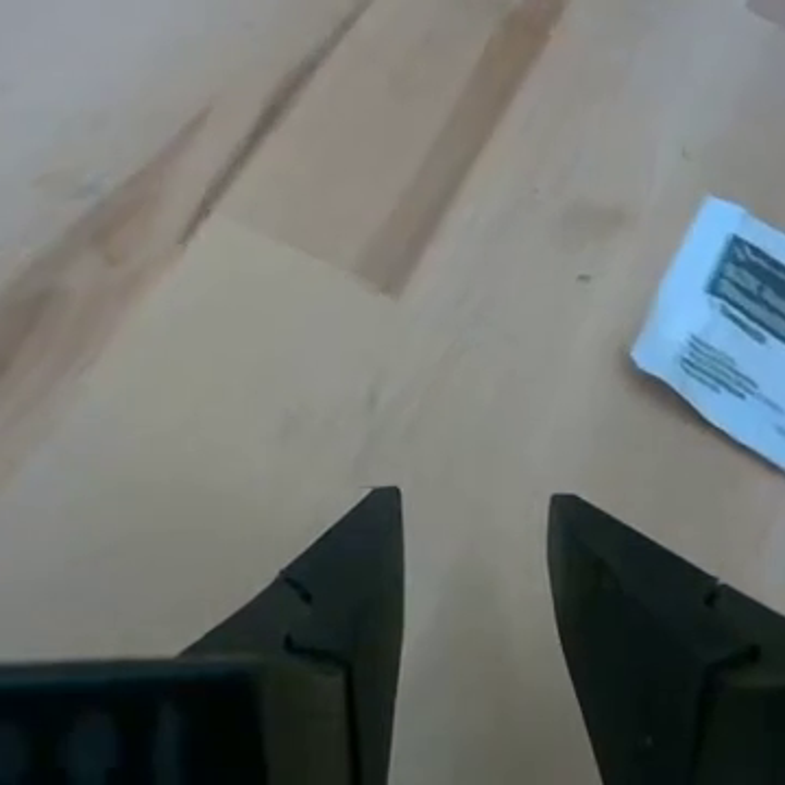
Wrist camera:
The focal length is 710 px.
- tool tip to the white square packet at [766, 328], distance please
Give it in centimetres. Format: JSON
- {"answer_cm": 9.1}
